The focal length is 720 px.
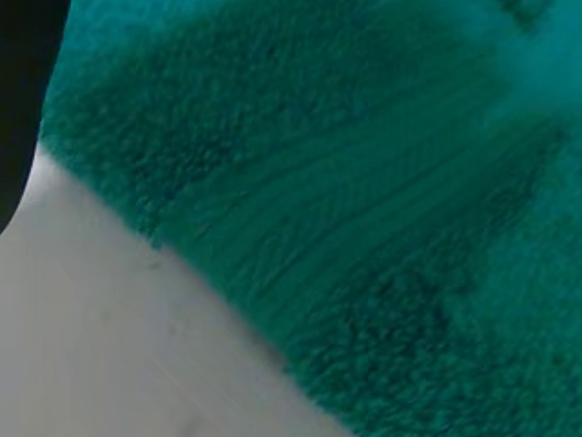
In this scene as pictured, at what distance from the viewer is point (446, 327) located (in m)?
0.164

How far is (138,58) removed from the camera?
0.168m

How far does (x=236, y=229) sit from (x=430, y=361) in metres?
0.052

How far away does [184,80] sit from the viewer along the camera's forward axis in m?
0.169

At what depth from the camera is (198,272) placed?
6.06 inches

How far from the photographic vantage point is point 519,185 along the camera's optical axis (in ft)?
0.634

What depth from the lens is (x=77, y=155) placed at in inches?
6.11

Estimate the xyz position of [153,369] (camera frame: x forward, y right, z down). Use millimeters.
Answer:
(141, -26, 29)

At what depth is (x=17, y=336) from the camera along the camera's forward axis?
0.135 meters

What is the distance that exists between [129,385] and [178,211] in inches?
1.49

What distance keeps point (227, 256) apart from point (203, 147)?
0.085ft

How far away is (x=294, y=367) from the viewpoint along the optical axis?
150 mm

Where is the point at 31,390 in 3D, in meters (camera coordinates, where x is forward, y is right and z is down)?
(0.132, -0.045, 0.030)

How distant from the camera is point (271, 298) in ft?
0.506

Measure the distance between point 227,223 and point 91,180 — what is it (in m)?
0.030

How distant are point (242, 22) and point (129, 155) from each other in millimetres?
48

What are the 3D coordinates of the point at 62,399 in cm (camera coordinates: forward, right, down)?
(13.3, -4.0, 3.2)
